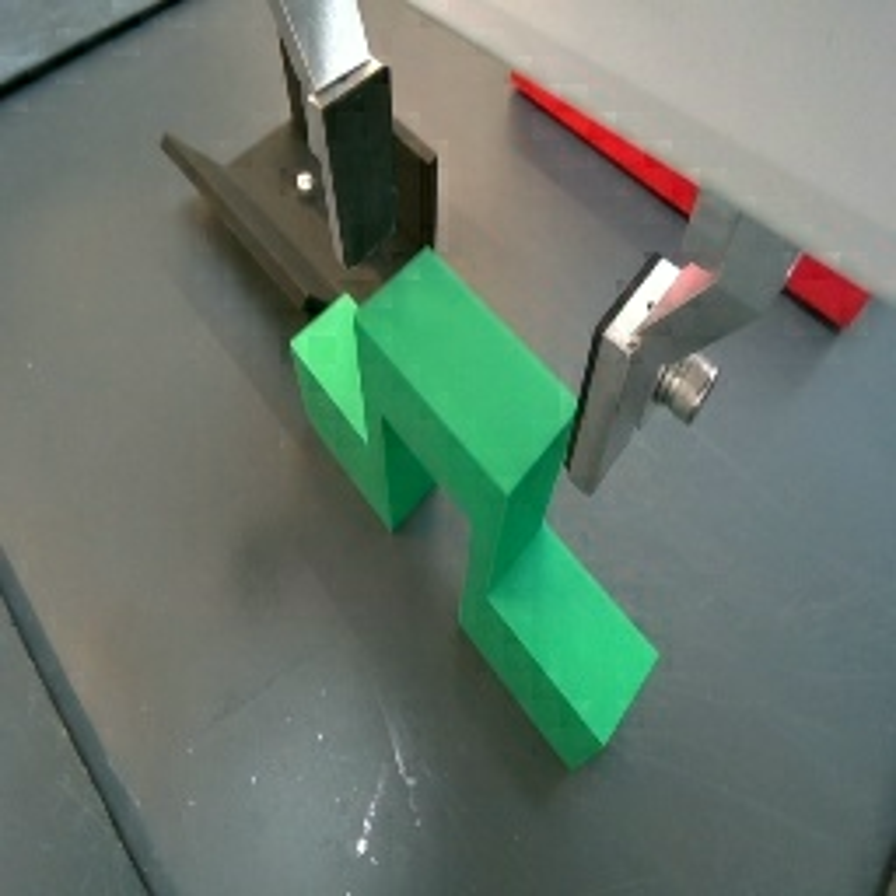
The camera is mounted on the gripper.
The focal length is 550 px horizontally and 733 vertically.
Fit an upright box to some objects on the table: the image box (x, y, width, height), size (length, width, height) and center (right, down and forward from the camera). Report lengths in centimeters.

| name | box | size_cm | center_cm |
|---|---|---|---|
| green block | [294, 252, 364, 514] | [15.7, 3.4, 9.9] | [0.1, 0.9, 19.3] |

